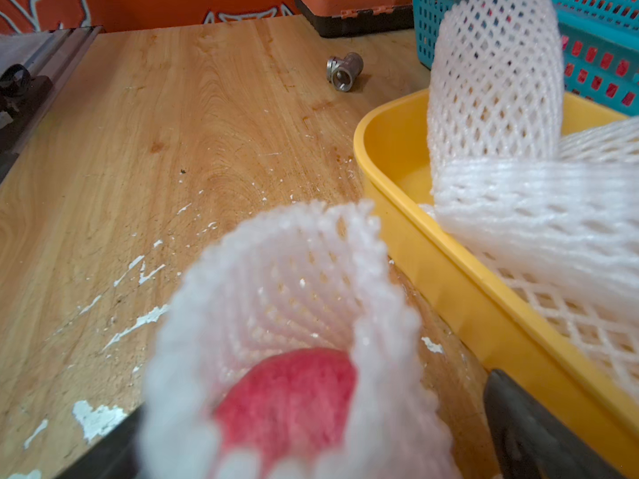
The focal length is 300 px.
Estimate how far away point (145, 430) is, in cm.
6.2
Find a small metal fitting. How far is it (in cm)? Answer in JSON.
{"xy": [344, 74], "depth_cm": 34.6}
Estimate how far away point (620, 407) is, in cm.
8.4
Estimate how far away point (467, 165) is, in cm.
11.5
